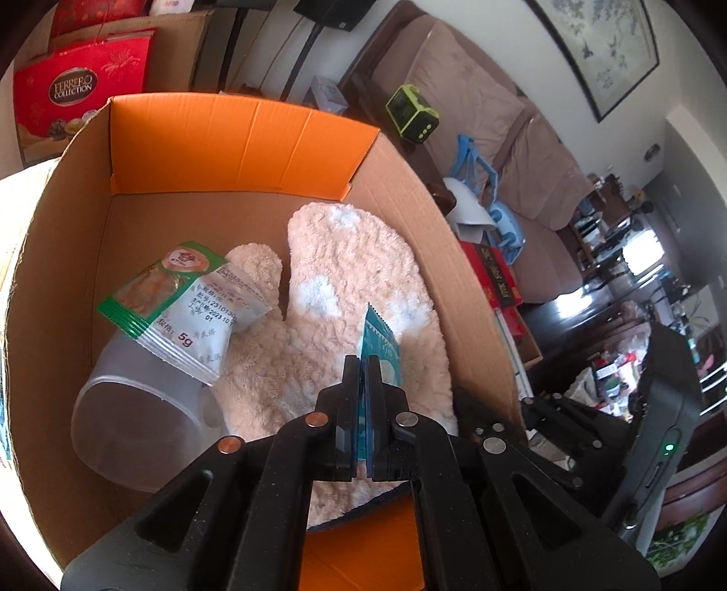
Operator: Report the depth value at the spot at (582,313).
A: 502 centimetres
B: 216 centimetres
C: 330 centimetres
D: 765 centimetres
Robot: B: 216 centimetres
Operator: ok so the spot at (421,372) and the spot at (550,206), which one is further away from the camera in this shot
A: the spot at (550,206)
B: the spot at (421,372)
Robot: A: the spot at (550,206)
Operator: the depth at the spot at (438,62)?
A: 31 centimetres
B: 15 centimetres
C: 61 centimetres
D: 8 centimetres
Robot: C: 61 centimetres
